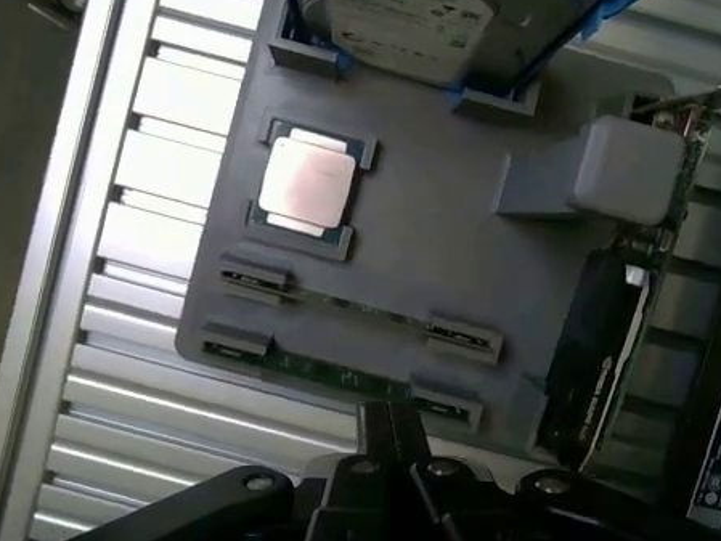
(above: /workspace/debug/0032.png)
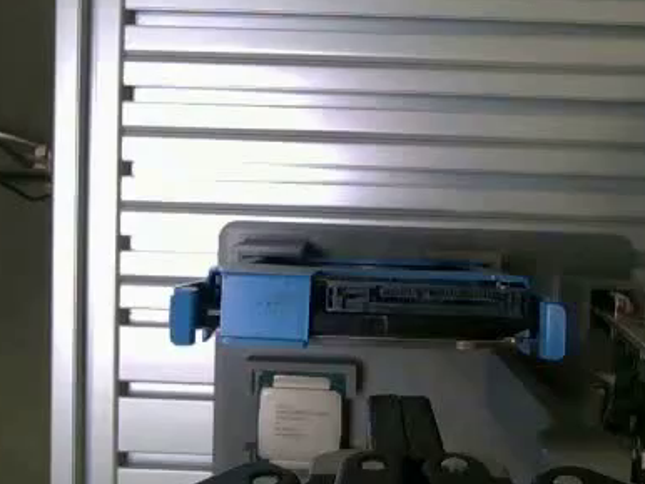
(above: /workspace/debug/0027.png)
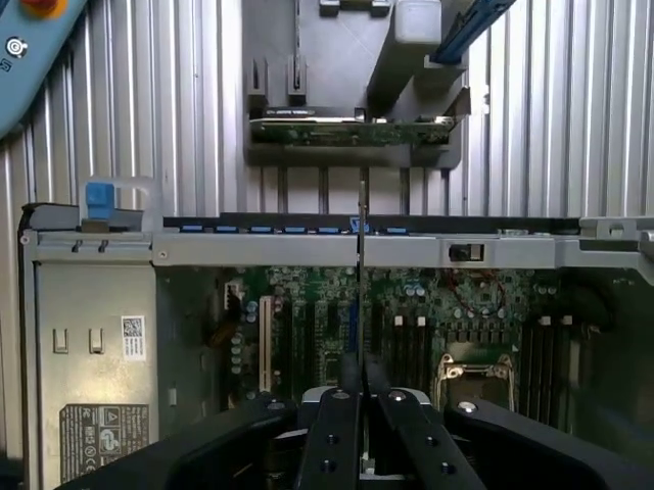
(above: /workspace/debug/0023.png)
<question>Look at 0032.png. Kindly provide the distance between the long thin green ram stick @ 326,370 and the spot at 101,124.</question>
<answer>17.7 centimetres.</answer>
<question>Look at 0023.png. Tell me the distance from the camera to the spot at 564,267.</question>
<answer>37.3 centimetres.</answer>
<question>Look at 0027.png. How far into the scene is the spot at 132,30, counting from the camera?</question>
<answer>35.4 centimetres.</answer>
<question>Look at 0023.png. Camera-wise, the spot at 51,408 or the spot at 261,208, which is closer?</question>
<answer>The spot at 51,408.</answer>
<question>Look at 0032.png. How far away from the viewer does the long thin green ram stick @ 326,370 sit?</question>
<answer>33.1 centimetres.</answer>
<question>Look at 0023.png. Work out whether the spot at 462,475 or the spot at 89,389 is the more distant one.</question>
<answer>The spot at 89,389.</answer>
